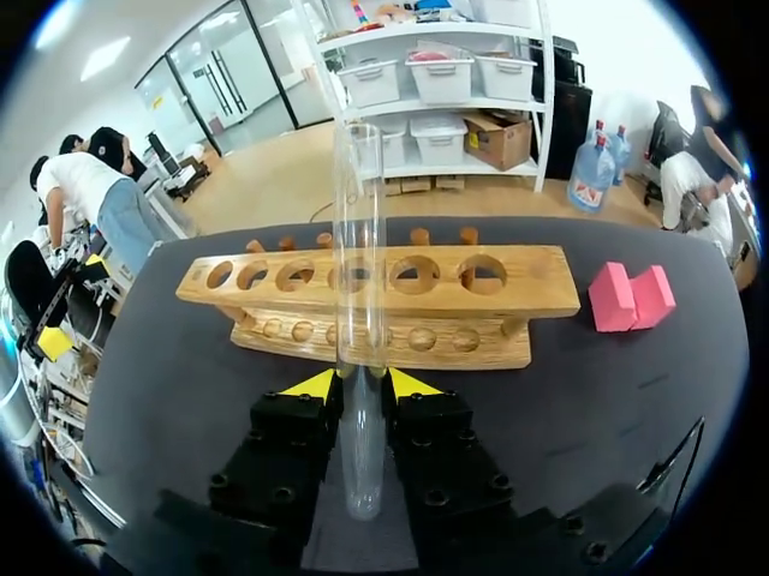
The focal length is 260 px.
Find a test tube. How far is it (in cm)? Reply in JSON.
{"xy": [358, 281], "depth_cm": 10.5}
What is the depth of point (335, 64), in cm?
127.0
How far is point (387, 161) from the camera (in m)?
1.354
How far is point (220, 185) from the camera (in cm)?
248.6
